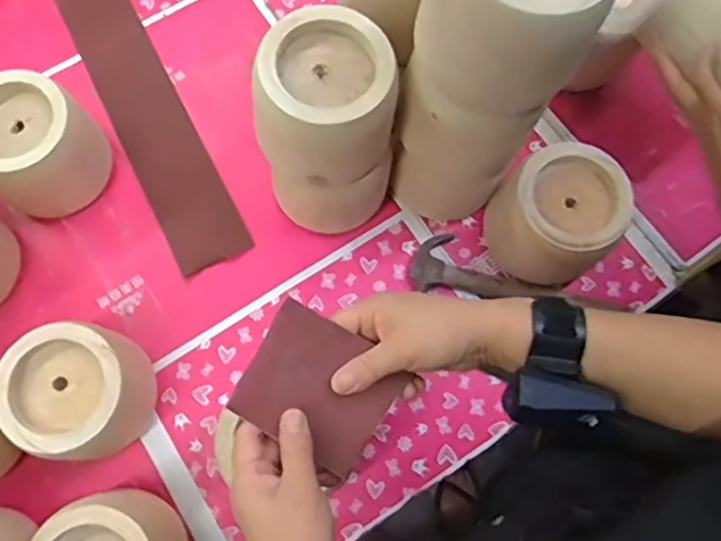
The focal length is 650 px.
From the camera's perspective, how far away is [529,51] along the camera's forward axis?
1.596 ft

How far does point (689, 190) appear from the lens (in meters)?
0.803

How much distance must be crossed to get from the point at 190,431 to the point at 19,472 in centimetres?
18.5

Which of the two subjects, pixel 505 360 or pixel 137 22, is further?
pixel 137 22

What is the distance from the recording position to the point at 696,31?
0.652 metres

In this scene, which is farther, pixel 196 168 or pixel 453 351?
pixel 196 168

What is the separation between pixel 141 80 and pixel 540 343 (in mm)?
632

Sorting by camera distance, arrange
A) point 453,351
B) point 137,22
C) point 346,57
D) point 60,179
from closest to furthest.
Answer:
point 453,351 → point 346,57 → point 60,179 → point 137,22

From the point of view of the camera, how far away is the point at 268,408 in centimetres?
47.1

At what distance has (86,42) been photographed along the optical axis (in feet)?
2.785

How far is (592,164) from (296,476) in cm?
47.8

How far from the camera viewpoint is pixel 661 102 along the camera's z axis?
0.819 metres

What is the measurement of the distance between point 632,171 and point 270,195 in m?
0.468

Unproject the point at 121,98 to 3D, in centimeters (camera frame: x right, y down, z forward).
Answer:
(-31.1, -22.4, 82.5)

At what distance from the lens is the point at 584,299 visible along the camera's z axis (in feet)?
2.615

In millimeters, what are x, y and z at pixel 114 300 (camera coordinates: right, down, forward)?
(-295, 36, 766)

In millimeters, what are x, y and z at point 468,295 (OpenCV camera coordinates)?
(128, 29, 783)

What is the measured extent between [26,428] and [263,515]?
0.311 m

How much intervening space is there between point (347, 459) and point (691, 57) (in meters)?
0.525

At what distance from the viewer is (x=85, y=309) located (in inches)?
29.97

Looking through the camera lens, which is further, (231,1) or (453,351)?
(231,1)

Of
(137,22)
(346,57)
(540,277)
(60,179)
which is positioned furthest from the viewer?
(137,22)

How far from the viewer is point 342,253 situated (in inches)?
31.19
